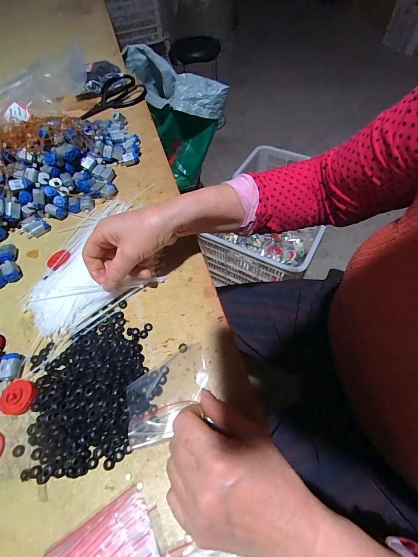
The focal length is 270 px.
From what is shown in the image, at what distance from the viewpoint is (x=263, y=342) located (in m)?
0.532

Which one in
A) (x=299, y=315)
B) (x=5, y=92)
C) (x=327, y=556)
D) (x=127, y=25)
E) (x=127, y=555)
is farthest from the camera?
(x=127, y=25)

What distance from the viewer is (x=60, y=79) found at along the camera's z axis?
0.598 metres

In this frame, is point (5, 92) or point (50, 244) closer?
point (50, 244)

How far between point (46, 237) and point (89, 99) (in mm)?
416

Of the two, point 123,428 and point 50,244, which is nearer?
point 123,428

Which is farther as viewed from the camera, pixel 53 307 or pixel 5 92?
pixel 5 92

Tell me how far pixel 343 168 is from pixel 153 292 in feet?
0.896

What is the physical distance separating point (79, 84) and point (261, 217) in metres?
0.590

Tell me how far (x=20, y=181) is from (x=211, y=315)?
1.178 feet

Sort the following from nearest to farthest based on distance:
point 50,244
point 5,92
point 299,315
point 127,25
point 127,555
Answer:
point 127,555, point 50,244, point 299,315, point 5,92, point 127,25

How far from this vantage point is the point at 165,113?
740mm

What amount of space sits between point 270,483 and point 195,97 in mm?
771

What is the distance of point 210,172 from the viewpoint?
1.652 m

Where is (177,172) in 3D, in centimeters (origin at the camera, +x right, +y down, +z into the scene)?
(-9.5, -32.5, 81.2)

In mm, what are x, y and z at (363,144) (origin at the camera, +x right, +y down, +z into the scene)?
(163, -143, 277)

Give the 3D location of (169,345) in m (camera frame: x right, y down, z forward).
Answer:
(-0.045, 0.075, 0.315)

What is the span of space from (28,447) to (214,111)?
0.758 m

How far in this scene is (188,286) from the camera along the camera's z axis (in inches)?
13.87

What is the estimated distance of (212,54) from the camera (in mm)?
1474

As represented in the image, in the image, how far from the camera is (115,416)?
0.269 m

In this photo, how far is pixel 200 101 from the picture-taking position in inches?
26.48

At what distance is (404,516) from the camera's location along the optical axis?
0.993ft
